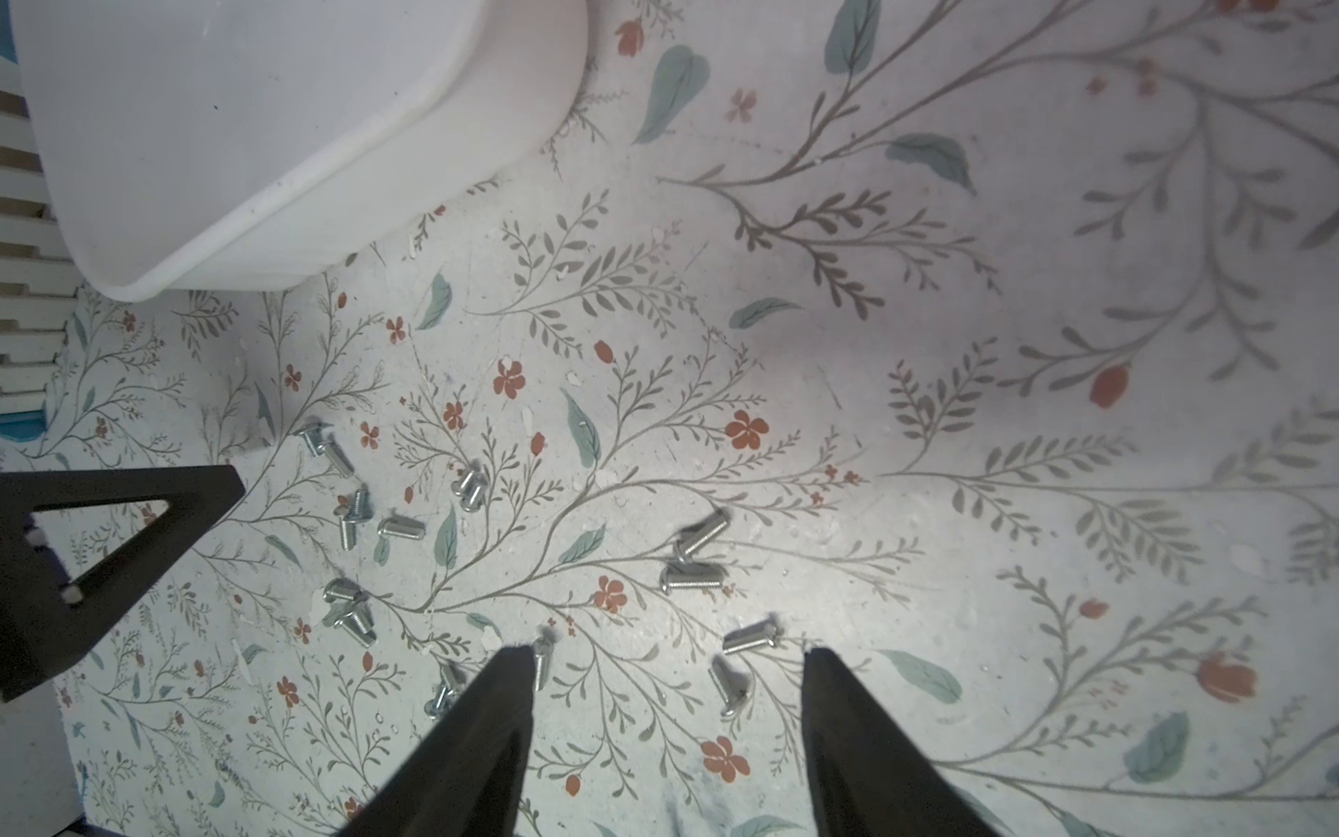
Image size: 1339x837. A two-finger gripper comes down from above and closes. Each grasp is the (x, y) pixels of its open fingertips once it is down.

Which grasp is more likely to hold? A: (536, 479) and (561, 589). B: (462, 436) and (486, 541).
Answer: B

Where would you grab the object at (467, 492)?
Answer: [[461, 446], [488, 531]]

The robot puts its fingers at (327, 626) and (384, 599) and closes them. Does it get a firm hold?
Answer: Yes

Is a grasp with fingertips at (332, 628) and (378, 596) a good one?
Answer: Yes

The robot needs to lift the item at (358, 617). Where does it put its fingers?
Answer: [[329, 627], [378, 589]]

